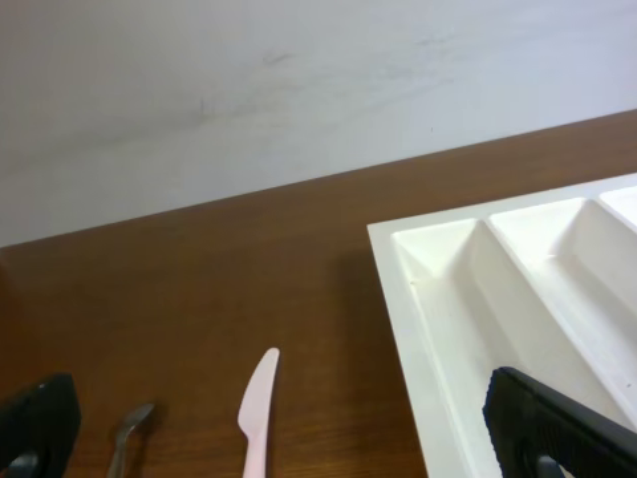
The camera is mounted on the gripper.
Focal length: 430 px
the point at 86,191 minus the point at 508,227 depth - 23.9 cm.
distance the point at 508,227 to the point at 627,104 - 36.2 cm.
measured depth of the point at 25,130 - 55.4 cm.
